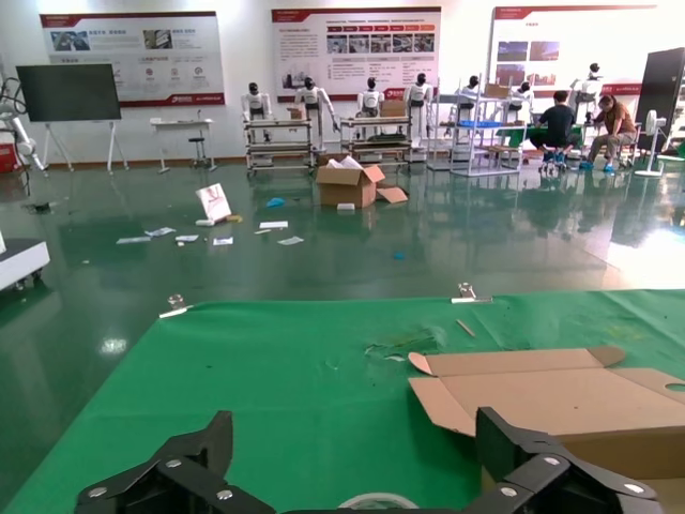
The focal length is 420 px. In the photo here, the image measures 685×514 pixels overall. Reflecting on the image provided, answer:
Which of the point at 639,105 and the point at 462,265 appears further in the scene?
the point at 639,105

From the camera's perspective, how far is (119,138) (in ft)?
18.891

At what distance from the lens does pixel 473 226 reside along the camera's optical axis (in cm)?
352.2

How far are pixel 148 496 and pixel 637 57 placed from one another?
7.114 m

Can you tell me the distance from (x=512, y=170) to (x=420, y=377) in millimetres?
5481

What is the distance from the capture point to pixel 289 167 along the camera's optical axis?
5.801 m

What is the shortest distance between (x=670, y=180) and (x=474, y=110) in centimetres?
240.8

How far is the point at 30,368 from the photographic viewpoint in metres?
1.696

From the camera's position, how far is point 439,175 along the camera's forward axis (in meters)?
5.396

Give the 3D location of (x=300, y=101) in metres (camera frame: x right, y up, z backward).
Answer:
(-0.510, 1.992, -5.434)

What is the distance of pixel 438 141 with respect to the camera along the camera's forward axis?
5780mm

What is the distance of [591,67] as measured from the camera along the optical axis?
5.434 meters

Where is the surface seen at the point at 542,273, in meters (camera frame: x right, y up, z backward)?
(1.282, -0.118, -2.647)

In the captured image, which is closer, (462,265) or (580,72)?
(462,265)

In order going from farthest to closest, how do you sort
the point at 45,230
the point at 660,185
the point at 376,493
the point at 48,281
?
the point at 660,185, the point at 45,230, the point at 48,281, the point at 376,493

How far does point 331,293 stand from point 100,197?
3497mm

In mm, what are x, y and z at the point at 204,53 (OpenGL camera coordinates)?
(-1734, 2600, -5370)

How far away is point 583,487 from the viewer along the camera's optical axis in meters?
0.107

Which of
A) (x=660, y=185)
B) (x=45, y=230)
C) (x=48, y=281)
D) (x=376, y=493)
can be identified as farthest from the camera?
(x=660, y=185)

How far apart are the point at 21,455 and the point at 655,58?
7192mm

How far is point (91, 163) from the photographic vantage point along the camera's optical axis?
5.879 meters

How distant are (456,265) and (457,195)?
1.904 meters

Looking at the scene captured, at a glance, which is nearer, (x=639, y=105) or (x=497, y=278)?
(x=497, y=278)
